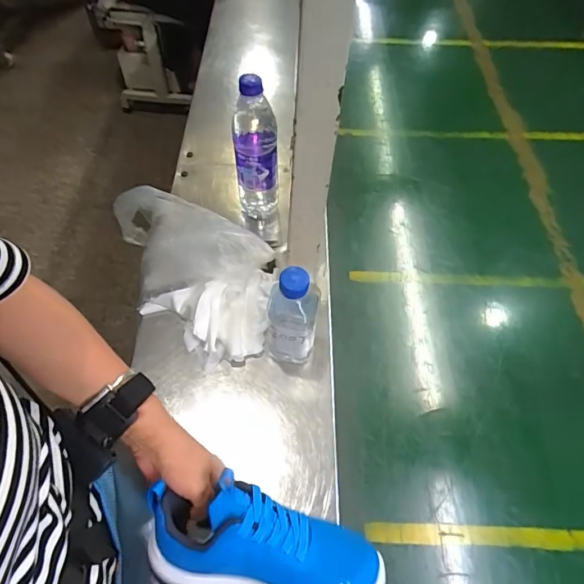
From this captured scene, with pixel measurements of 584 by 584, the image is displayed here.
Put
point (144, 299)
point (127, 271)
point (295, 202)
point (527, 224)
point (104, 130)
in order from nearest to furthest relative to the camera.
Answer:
point (295, 202) → point (144, 299) → point (527, 224) → point (127, 271) → point (104, 130)

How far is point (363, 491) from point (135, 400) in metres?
0.299

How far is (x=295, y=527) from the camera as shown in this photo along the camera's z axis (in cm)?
38.6

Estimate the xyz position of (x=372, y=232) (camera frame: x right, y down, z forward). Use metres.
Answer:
(0.129, -0.097, 0.725)

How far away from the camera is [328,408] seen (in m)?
0.550

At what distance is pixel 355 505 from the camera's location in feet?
1.692

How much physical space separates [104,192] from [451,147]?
1207 millimetres

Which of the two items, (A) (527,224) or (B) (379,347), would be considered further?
(A) (527,224)

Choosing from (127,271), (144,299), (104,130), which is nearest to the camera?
(144,299)

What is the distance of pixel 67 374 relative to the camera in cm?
35.6

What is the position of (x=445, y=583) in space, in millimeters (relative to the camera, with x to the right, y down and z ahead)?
(161, 309, 483)

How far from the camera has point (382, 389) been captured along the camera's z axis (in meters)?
0.592

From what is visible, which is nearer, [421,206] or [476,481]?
[476,481]

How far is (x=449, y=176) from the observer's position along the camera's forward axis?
2.610 ft

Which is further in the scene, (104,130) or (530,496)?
(104,130)

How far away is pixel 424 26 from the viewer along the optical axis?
116.5 cm

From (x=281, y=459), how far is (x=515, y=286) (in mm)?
440

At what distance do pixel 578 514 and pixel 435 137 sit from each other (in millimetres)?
620

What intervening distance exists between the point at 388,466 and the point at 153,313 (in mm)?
364

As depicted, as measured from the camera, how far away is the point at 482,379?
1.980ft

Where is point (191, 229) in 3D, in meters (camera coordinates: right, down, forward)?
(-0.135, -0.083, 0.581)

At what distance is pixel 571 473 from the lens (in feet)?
1.798

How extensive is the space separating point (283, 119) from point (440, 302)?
441mm
